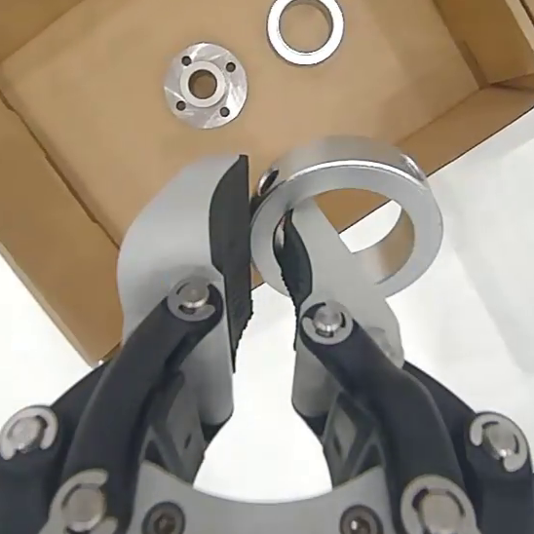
<question>How much is the width of the flange @ (207, 87)? Tell me briefly.</question>
<answer>Looks like 5.7 cm.</answer>
<question>How far is it from the flange @ (207, 87) over to the flat washer @ (306, 26)? Tell me briefly.</question>
<answer>~7.8 cm</answer>
<question>distance camera the flange @ (207, 87)
Tell me briefly.</question>
<answer>31.7 cm, roughly.</answer>
